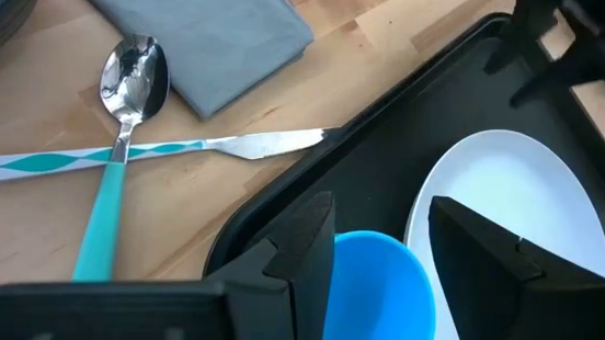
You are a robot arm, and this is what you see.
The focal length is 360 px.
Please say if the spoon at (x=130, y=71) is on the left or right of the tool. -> left
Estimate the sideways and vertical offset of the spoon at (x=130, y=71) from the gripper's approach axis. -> left: 15.1 centimeters; up: 2.3 centimeters
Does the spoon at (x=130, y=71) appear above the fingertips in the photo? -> yes
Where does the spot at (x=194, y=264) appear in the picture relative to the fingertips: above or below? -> below
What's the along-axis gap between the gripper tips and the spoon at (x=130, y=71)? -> 13.0 centimeters
